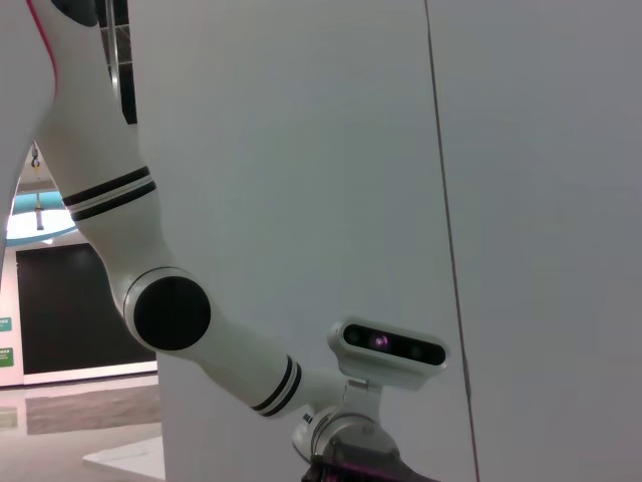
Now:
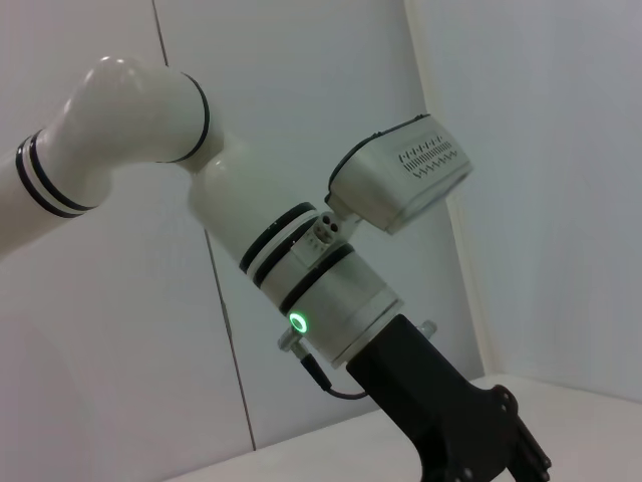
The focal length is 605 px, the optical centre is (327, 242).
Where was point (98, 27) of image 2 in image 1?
[376, 70]
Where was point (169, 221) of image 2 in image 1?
[418, 267]
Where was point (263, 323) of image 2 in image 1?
[506, 390]
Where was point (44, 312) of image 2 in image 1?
[294, 340]
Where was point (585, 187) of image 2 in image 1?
out of view
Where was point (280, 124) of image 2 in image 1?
[553, 173]
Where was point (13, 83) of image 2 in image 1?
[294, 123]
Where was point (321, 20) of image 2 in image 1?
[618, 58]
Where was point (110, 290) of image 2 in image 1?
hidden
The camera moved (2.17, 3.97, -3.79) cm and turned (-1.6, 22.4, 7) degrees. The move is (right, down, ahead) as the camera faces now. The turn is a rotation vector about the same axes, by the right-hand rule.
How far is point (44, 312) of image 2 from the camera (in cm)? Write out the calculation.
Match in image 1: (294, 340)
Lens distortion: small
Corrected for the turn = (294, 340) rotated by (1.6, -22.4, -7) degrees = (53, 351)
Disparity in y = 351 − 312 = 39 px
Pixels from centre = 351 − 242 = 109 px
Depth = (focal length × move down − pixels from centre × move ahead) ÷ disparity = (605 × 3.97 − 109 × (-3.79)) ÷ 39 = (2401.85 − (-413.11)) ÷ 39 = 2814.96 ÷ 39 = 72.2 cm
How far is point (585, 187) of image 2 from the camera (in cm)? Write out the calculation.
Match in image 1: out of view, so can't triangulate
Depth ≈ 67.3 cm
